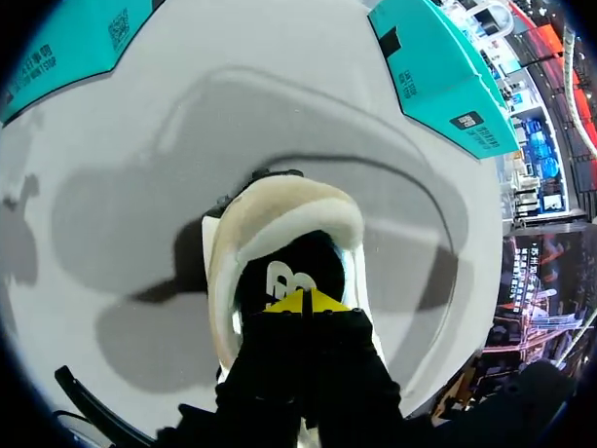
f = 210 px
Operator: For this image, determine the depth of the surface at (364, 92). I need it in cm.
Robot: About 22.6 cm.
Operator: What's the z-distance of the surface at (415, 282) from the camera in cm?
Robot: About 24.3 cm.
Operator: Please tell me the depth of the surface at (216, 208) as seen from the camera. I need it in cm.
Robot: About 15.9 cm.
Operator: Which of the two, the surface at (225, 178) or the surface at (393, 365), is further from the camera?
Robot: The surface at (393, 365).
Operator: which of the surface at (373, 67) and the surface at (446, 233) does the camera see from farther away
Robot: The surface at (446, 233).
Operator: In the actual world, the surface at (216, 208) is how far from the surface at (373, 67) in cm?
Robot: About 30.5 cm.
